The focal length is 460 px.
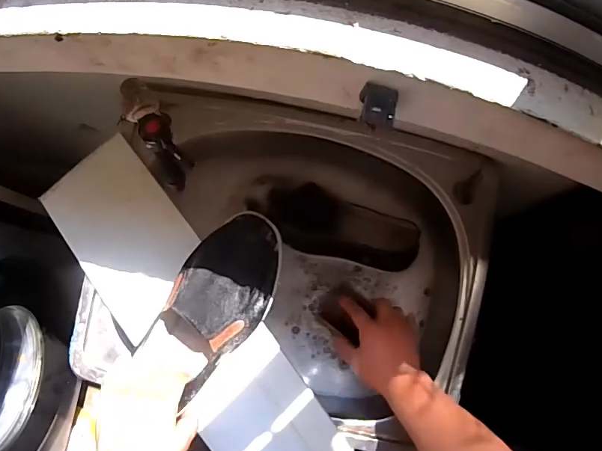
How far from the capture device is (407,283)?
25.21 inches

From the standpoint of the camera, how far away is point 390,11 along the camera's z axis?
0.838 feet

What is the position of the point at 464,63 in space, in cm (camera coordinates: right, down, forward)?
(10.0, -9.8, 25.2)

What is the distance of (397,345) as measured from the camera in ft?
1.787

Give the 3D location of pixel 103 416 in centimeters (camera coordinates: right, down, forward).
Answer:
(-17.8, 17.4, 36.8)

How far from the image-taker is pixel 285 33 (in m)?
0.253

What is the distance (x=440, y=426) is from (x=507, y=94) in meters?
0.326

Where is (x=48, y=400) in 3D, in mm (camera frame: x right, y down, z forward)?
(-521, 360, 805)

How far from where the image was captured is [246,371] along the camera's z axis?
50.3 cm

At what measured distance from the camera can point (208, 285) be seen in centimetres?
47.2

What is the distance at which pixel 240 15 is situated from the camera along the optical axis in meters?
0.255

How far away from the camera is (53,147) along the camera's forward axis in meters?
0.749

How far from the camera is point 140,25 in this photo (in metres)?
0.252

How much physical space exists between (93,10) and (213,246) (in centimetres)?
28.8

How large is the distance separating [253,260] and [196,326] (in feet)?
0.310
